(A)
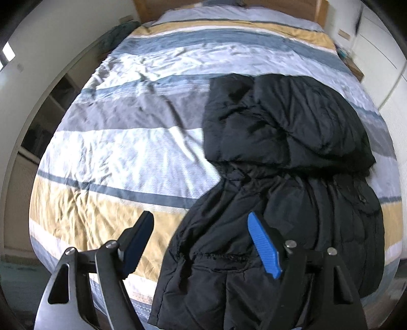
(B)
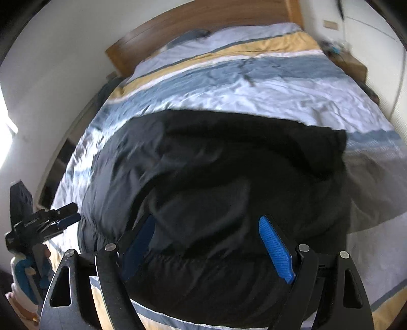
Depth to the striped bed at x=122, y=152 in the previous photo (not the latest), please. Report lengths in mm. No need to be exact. 387 mm
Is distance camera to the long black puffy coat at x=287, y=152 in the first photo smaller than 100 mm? No
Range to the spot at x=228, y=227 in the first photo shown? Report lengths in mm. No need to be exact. 248 mm
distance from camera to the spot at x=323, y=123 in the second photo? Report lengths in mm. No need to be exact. 323 mm
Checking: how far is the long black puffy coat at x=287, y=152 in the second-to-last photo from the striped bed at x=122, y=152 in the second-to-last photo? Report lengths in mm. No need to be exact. 397 mm
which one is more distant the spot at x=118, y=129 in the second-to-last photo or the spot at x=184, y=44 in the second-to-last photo The spot at x=184, y=44 in the second-to-last photo
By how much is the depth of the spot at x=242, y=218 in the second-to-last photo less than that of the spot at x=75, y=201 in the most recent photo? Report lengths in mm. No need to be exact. 267 mm
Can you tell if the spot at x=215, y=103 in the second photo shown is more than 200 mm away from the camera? Yes
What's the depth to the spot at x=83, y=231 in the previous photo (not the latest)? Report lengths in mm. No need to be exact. 316 mm
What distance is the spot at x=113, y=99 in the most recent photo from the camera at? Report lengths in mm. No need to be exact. 1011 mm
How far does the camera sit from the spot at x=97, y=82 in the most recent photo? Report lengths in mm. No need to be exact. 1305 mm
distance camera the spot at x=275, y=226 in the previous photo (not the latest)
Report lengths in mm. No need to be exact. 227 mm
